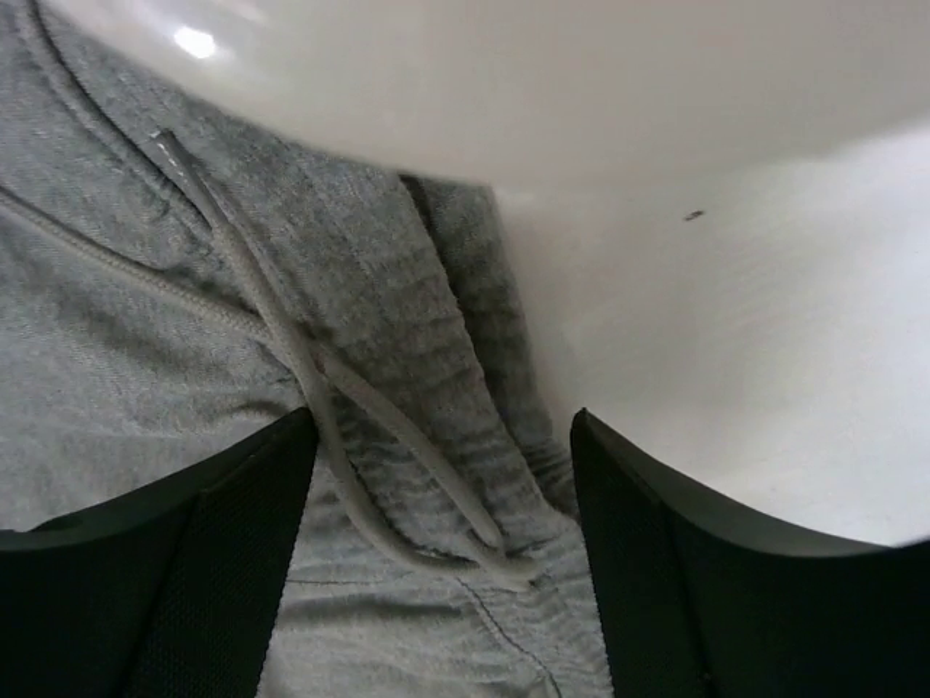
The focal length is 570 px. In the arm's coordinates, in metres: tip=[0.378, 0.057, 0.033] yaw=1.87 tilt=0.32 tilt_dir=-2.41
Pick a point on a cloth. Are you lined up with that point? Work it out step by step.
Cloth: at (124, 388)
Going straight down, the gripper lands at: (444, 408)
Gap right in the image ≈ -0.090 m
Gap up in the image ≈ 0.001 m
Image right, in the arm's axes = (cos(yaw), sin(yaw)) = (cos(1.87), sin(1.87)) = (-0.295, 0.956)
Image up, in the arm's axes = (-sin(yaw), cos(yaw)) = (-0.956, -0.295)
Move = gap right × image right + gap up × image up = -0.090 × (-0.295, 0.956) + 0.001 × (-0.956, -0.295) = (0.026, -0.086) m
Target = tip + move = (0.378, 0.057) + (0.026, -0.086) = (0.404, -0.029) m
Length of the move = √(0.026² + (-0.086)²) = 0.090 m
Lined up (within 0.02 m)? 0.090 ≥ 0.02, so no
